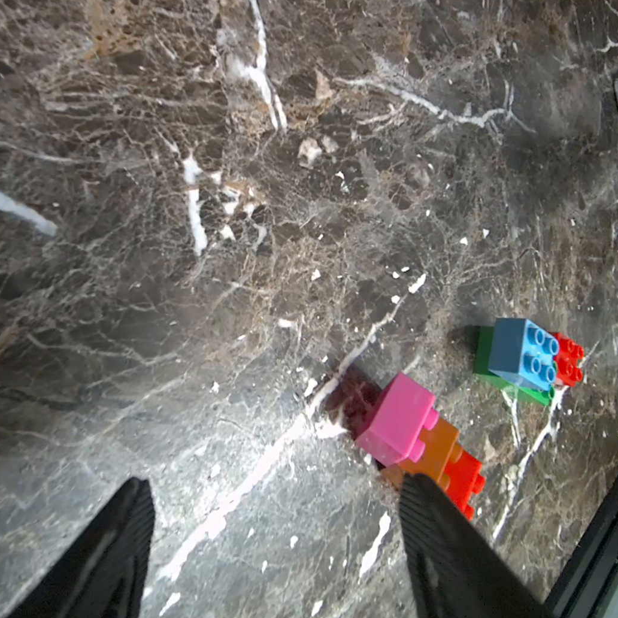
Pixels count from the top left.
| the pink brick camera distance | 18.5 centimetres |
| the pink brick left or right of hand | Right |
